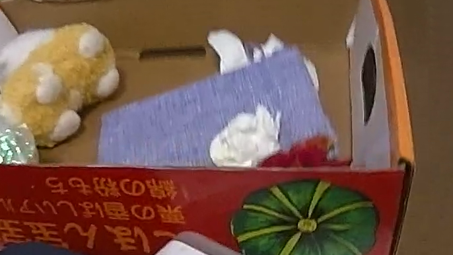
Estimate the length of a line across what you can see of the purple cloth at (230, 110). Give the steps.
True size ≈ 14.3 cm
Edge pixels: (99, 139), (317, 92)
Apparent size = √((317 − 99)² + (139 − 92)²) = 223 px
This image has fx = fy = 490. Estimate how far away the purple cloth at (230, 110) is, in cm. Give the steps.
Distance = focal length × true size ÷ apparent size = 490 × 14.3 ÷ 223 = 31.4 cm
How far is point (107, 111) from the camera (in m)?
0.334
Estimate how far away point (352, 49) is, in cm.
35.8
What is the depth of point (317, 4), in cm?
35.9
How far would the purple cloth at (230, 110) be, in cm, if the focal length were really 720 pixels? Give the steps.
Distance = focal length × true size ÷ apparent size = 720 × 14.3 ÷ 223 = 46.2 cm
